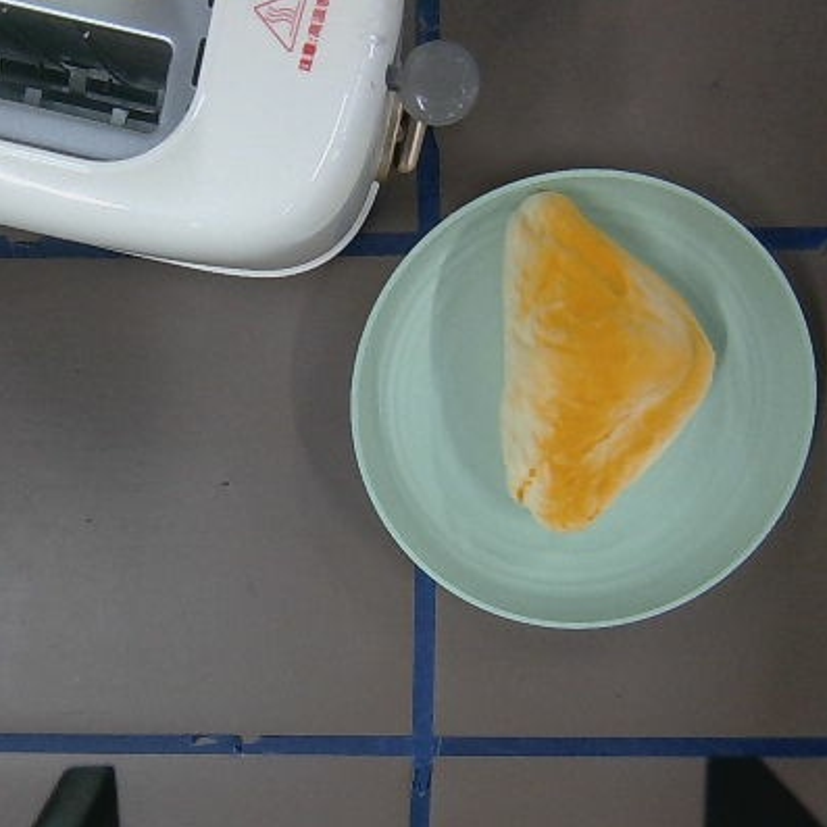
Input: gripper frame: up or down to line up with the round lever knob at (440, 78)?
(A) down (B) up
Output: B
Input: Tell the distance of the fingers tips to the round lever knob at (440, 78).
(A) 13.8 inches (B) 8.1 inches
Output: B
